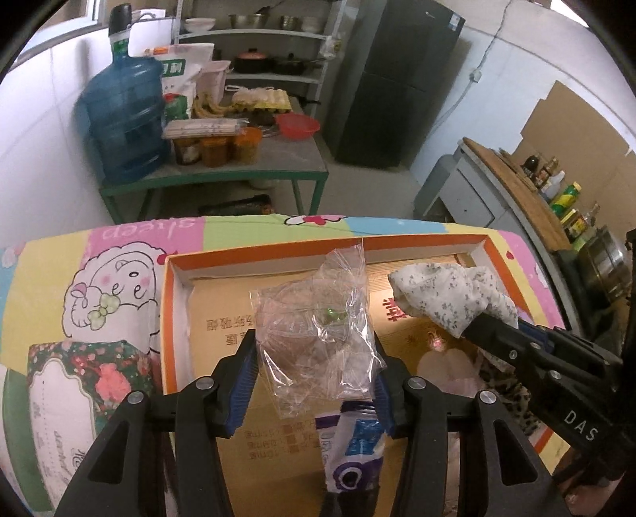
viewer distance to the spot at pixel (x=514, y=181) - 68 cm.
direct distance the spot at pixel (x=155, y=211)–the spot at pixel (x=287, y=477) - 141 cm.
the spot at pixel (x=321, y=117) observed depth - 175 cm.
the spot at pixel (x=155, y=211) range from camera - 112 cm.
